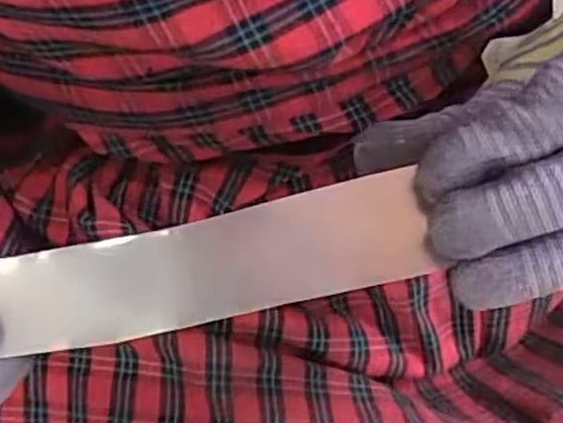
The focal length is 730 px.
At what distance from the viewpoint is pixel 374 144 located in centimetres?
21.2

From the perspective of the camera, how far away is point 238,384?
0.963 feet

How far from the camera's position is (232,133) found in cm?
28.9

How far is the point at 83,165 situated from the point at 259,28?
132 millimetres

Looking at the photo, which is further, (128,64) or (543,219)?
(128,64)

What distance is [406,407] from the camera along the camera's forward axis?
0.310 meters

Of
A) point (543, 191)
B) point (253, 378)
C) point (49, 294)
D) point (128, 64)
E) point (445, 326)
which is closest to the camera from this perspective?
point (543, 191)

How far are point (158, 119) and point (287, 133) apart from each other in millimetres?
51

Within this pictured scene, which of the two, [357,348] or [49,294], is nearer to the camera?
[49,294]

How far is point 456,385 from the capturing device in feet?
1.182

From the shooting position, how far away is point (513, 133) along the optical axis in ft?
0.608

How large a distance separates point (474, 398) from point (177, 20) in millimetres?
234

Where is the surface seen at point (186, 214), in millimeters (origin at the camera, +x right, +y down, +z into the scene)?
(-42, 1, 320)

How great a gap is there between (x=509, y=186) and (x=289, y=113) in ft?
0.389

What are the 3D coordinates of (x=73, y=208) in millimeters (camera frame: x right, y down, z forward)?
(-89, -1, 315)

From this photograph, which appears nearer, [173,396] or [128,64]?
[128,64]

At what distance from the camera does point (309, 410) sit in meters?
0.296

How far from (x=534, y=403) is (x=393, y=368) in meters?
0.068

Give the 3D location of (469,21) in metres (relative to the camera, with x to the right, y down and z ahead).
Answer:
(0.072, -0.072, 0.275)

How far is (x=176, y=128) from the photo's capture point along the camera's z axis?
11.35 inches

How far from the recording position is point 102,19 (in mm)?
221

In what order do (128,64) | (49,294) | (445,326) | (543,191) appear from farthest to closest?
1. (445,326)
2. (128,64)
3. (49,294)
4. (543,191)

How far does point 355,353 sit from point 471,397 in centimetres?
7.5
